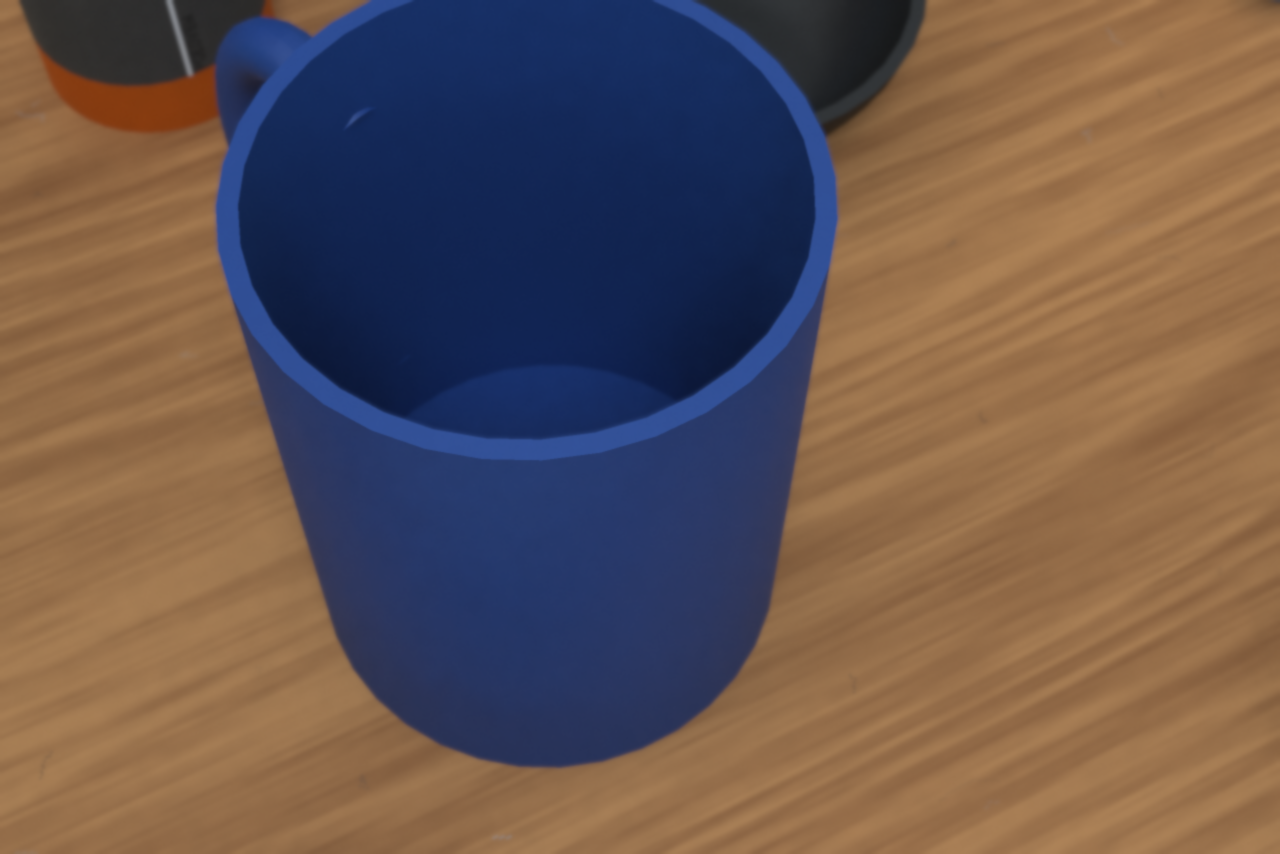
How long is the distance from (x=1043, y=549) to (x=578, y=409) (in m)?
0.092

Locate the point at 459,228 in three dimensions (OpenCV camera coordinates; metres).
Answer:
(-0.031, -0.034, 0.315)

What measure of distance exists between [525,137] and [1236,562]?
15.5 centimetres

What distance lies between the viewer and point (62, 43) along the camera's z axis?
372 mm

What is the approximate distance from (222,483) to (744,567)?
0.114m

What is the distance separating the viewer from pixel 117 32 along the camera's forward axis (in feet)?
1.196

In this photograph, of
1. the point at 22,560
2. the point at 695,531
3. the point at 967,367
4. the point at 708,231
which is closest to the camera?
the point at 695,531

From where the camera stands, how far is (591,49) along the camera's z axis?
0.280 m

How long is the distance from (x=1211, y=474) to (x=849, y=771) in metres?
0.095

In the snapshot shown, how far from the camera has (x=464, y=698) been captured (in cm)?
29.8

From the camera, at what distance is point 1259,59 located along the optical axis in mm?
406

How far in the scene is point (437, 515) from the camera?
0.796 ft

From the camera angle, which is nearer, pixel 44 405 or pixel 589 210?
pixel 589 210

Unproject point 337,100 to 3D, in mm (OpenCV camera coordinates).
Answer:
(-45, -48, 271)

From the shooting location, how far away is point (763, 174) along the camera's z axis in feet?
0.903

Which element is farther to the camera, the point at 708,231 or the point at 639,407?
the point at 639,407

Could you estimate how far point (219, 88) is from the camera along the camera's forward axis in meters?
0.303

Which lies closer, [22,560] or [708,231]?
[708,231]

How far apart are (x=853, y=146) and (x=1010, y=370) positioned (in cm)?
6.3

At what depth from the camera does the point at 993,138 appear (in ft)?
1.292

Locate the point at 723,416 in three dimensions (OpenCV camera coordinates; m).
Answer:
(0.011, -0.001, 0.236)

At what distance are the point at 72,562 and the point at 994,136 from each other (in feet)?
0.683

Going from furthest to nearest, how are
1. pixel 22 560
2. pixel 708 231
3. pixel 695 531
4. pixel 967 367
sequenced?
pixel 967 367
pixel 22 560
pixel 708 231
pixel 695 531
